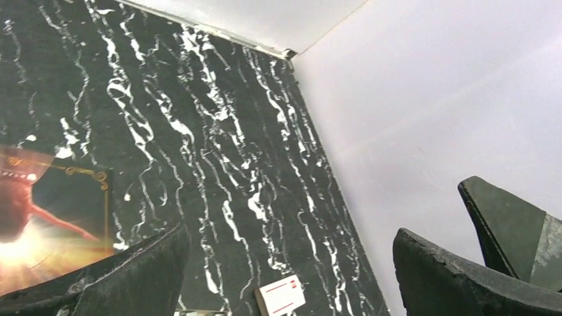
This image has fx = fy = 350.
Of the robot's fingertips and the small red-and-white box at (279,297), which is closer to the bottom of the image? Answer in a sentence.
The small red-and-white box at (279,297) is nearer the bottom of the image than the robot's fingertips.
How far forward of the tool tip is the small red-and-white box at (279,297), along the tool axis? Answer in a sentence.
Depth-wise, along the approach, the small red-and-white box at (279,297) lies in front of the fingers by 8.7 cm.
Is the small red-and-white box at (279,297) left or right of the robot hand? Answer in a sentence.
To bring the tool in line with the small red-and-white box at (279,297), nudge it left.
